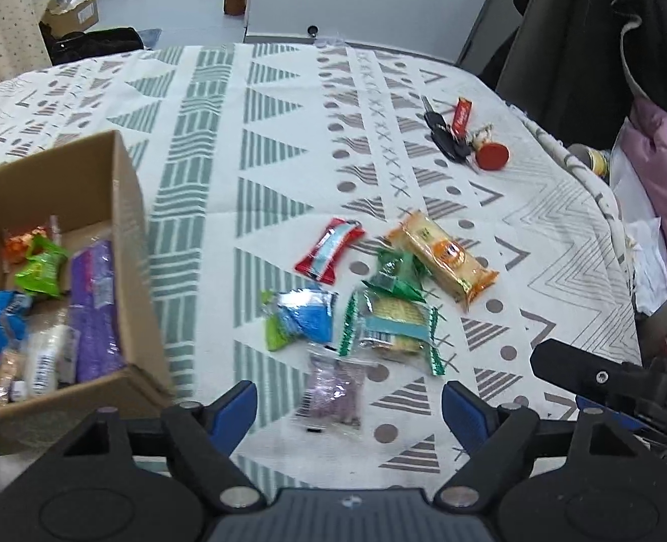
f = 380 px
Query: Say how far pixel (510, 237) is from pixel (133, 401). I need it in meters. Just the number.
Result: 0.378
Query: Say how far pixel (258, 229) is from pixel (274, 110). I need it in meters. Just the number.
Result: 0.186
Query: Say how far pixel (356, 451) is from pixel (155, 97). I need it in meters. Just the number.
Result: 0.478
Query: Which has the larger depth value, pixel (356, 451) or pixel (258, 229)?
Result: pixel (258, 229)
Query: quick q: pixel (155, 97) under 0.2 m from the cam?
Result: No.
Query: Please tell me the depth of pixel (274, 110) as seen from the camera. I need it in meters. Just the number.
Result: 0.424
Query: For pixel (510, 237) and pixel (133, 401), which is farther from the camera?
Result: pixel (510, 237)
